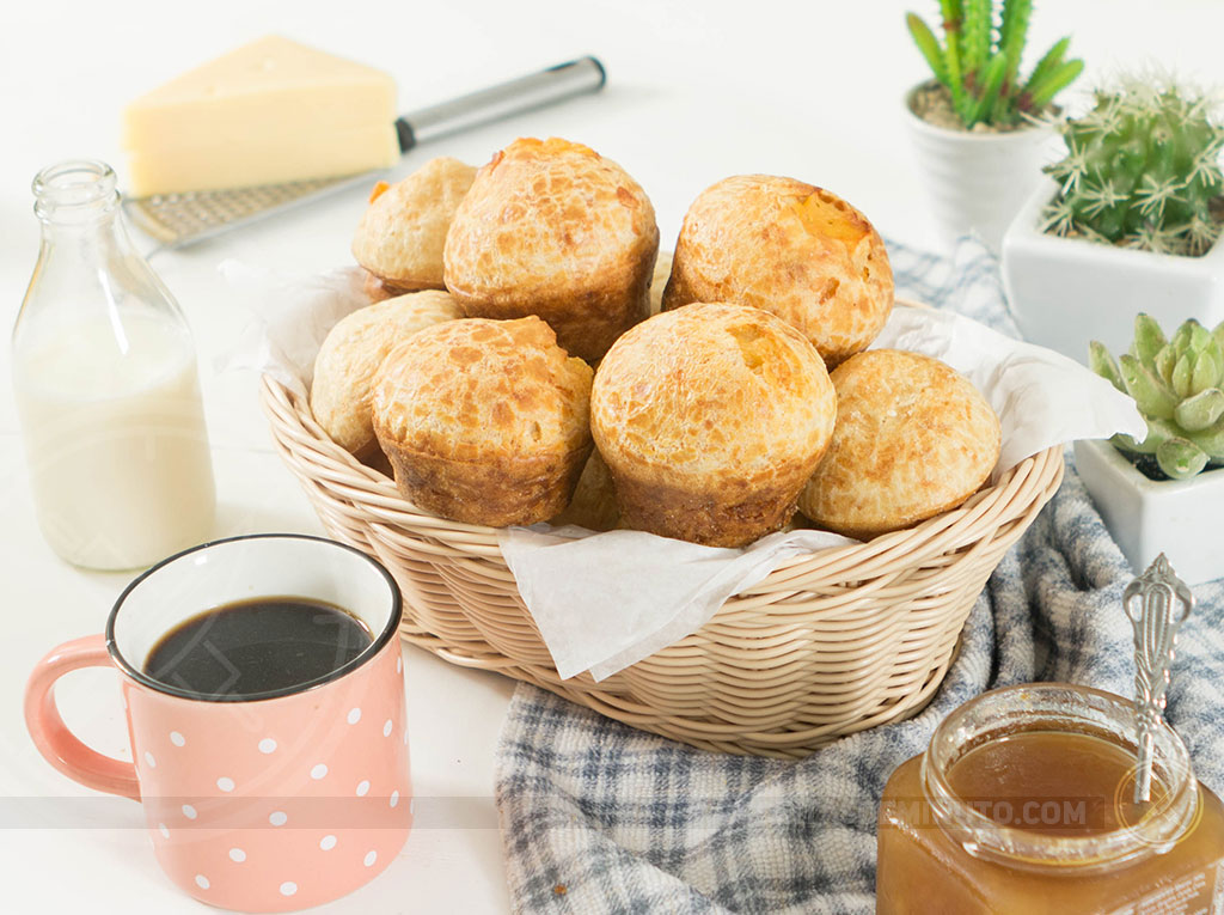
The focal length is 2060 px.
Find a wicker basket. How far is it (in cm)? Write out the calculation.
Location: (746, 651)
Edges: (323, 522), (954, 639)
Size in pixels = √((954 - 323)² + (639 - 522)²) = 642 px
Real size ≈ 20.3 cm
Depth = focal length · real size / size in pixels = 2060 · 20.3 / 642 = 65.1 cm
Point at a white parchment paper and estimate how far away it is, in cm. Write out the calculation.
Location: (654, 569)
Edges: (220, 364), (1138, 429)
Size in pixels = √((1138 - 220)² + (429 - 364)²) = 920 px
Real size ≈ 28.4 cm
Depth = focal length · real size / size in pixels = 2060 · 28.4 / 920 = 63.6 cm
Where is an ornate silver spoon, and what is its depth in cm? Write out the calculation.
Location: (1152, 653)
Edges: (1139, 803), (1162, 553)
Size in pixels = √((1162 - 1139)² + (803 - 553)²) = 251 px
Real size ≈ 6.9 cm
Depth = focal length · real size / size in pixels = 2060 · 6.9 / 251 = 56.6 cm
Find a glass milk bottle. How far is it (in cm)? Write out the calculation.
Location: (108, 386)
Edges: (67, 162), (138, 566)
Size in pixels = √((138 - 67)² + (566 - 162)²) = 410 px
Real size ≈ 14.5 cm
Depth = focal length · real size / size in pixels = 2060 · 14.5 / 410 = 72.9 cm
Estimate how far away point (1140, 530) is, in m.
0.733
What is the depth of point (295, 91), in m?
1.082
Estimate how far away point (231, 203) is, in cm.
106.1
